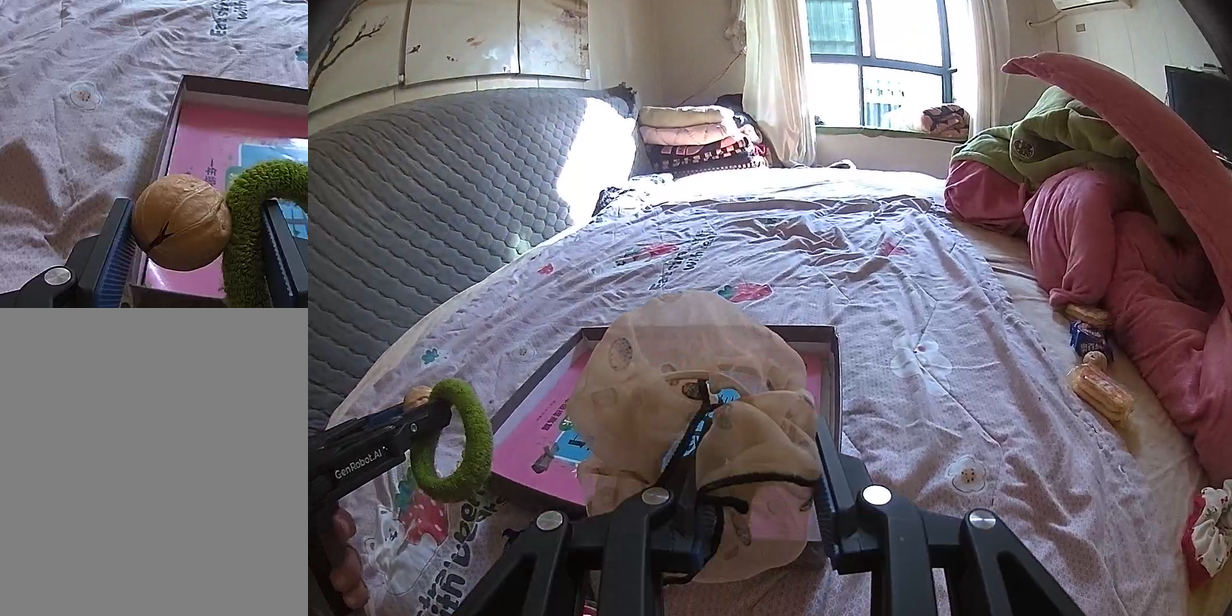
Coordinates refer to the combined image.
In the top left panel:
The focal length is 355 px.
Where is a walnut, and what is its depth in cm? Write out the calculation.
Pixel: (181, 221)
Edges: (131, 223), (231, 223)
Span in the image = 231 − 131 = 100 px
Physical span ≈ 3.1 cm
Depth = focal length × physical span / span in the image = 355 × 3.1 / 100 = 11.0 cm
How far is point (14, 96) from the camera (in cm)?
30.9
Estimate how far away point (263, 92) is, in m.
0.352
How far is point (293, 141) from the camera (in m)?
0.324
